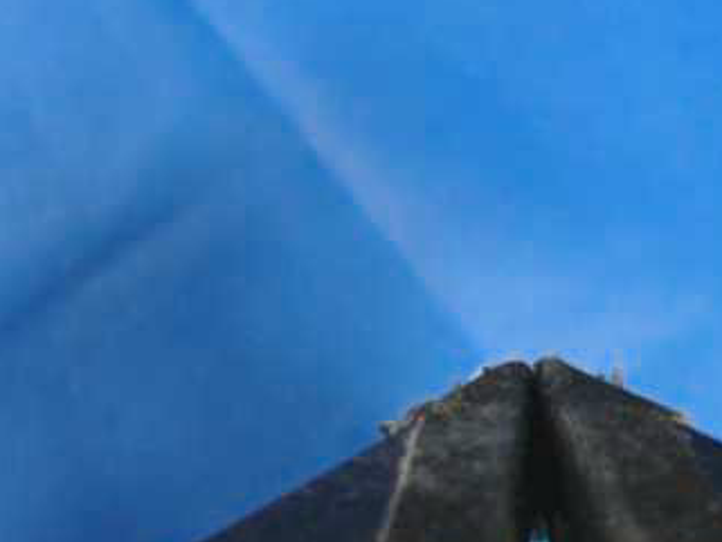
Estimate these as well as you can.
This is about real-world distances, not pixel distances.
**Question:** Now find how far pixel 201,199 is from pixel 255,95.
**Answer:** 28 mm

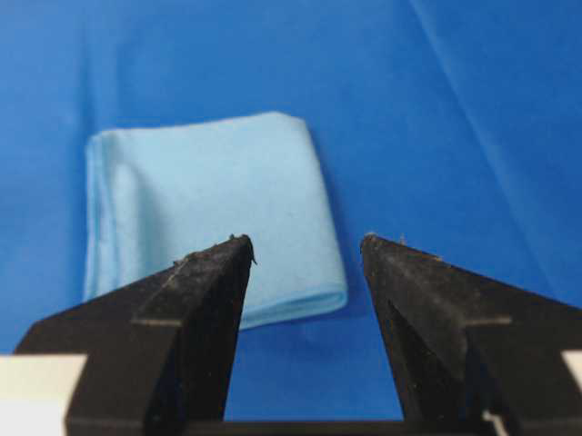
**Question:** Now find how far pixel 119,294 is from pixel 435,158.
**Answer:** 341 mm

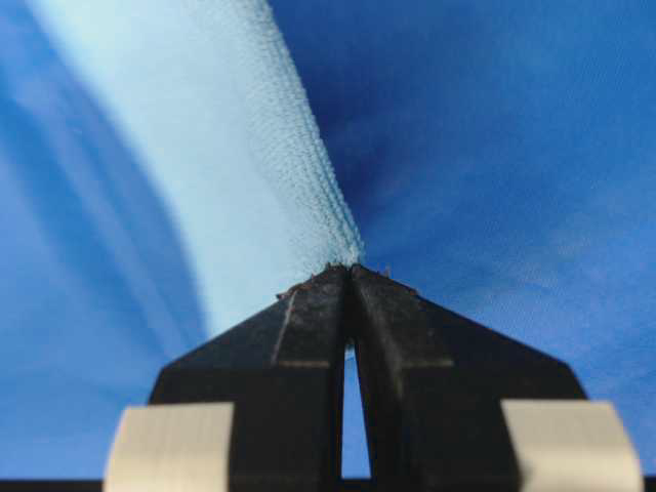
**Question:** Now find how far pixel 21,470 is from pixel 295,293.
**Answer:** 232 mm

